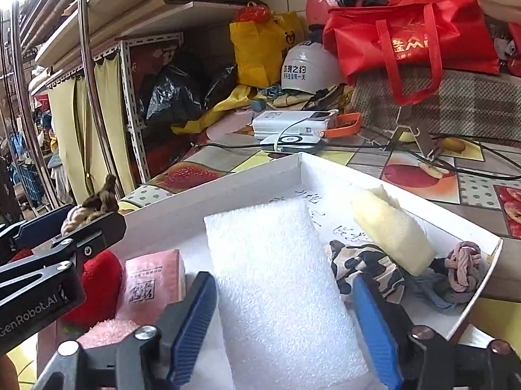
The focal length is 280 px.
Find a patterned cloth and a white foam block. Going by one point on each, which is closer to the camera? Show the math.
Patterned cloth: at (508, 107), depth ~ 44.0 cm
White foam block: at (291, 343), depth ~ 10.0 cm
Depths: 10.0 < 44.0
Closer to the camera: white foam block
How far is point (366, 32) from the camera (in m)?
0.530
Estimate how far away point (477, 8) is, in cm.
40.1
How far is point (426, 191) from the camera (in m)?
0.308
